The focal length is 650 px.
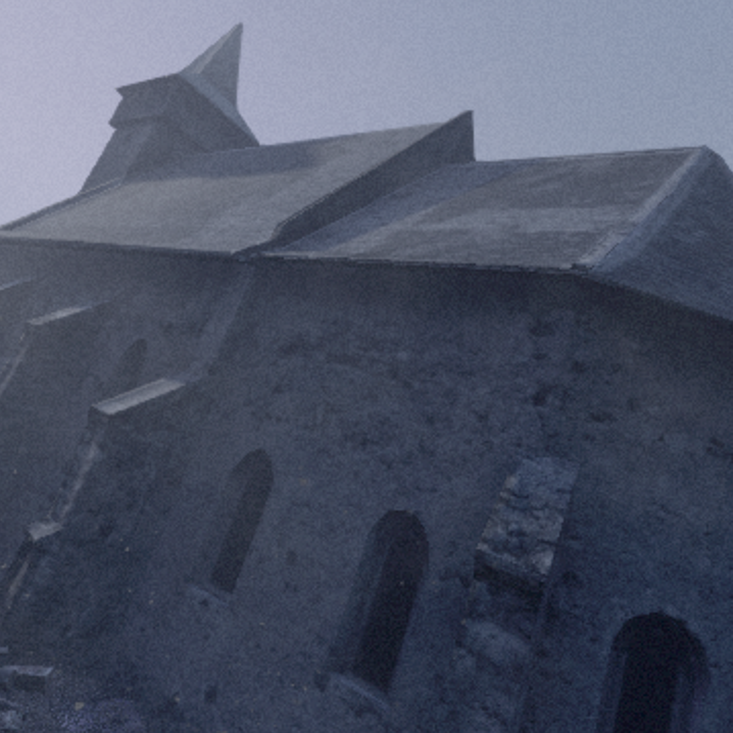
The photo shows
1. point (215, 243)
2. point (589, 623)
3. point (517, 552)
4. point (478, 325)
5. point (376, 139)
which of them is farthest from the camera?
point (376, 139)

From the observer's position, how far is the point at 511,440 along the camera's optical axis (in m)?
7.89

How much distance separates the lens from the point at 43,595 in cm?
997

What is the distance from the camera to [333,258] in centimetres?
1004

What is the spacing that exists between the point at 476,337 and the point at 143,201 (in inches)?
529

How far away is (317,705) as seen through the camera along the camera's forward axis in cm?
833

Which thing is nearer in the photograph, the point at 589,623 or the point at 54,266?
the point at 589,623

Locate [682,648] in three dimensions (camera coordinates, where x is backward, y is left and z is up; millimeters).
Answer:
(-7476, -3383, -2911)

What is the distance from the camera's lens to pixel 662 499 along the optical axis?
757 cm

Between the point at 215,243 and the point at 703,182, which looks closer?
the point at 703,182

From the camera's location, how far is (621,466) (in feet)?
25.0

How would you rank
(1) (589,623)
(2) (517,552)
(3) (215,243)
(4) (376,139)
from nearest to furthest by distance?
(2) (517,552)
(1) (589,623)
(3) (215,243)
(4) (376,139)

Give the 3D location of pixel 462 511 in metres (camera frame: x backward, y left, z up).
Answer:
(-7.99, -1.14, -1.61)

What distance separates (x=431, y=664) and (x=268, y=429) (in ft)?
13.8

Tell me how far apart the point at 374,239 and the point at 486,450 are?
4.55 metres

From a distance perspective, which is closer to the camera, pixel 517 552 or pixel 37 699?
pixel 517 552

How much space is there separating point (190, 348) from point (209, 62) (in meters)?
17.9

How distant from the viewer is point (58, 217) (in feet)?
65.9

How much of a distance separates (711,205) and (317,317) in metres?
6.46

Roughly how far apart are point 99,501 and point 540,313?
7036 millimetres

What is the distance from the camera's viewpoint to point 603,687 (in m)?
7.35

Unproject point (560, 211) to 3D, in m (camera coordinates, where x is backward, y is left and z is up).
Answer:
(-10.09, -3.11, 2.51)

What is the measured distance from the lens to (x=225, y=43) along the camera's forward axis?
2558cm
